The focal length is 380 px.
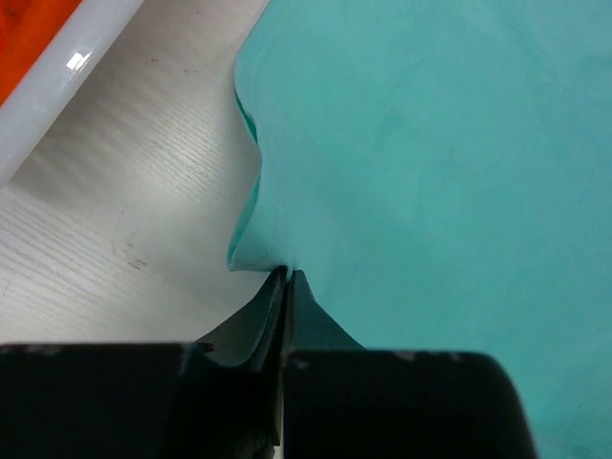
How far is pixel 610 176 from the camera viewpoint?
13.95 inches

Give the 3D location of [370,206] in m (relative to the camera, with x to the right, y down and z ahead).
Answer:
(0.049, -0.020, 0.276)

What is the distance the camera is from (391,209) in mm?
281

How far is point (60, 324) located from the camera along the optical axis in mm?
221

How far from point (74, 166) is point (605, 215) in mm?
448

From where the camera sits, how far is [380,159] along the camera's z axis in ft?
0.900

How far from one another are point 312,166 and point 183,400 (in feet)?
0.770

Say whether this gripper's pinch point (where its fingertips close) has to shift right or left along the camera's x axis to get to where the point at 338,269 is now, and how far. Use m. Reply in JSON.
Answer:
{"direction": "right", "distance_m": 0.030}

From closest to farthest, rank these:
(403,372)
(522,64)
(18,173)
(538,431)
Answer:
(403,372) < (18,173) < (522,64) < (538,431)

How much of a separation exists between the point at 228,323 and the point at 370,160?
0.208m

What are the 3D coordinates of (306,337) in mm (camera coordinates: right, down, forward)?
(1, 22, 81)

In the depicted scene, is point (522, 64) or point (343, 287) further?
point (522, 64)

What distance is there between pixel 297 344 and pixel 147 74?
0.210 m

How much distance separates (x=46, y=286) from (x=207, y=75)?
159 millimetres

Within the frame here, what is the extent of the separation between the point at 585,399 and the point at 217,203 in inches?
16.03

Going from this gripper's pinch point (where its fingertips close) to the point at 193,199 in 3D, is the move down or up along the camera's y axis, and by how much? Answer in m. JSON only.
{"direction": "up", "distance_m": 0.039}

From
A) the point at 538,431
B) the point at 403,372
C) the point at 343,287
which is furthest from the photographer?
the point at 538,431

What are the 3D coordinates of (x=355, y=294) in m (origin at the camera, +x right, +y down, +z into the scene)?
(0.038, 0.045, 0.279)

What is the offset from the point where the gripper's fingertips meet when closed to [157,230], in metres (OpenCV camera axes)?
(-0.086, -0.019, 0.084)

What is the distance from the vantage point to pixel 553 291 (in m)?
0.346

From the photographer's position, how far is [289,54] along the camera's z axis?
0.810 ft

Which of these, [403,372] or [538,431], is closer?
[403,372]

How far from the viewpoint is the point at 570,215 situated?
1.125ft

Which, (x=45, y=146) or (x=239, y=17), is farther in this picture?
(x=239, y=17)

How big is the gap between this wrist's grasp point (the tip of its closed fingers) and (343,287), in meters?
0.133

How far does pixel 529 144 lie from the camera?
1.047 ft

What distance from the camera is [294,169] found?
0.836 feet
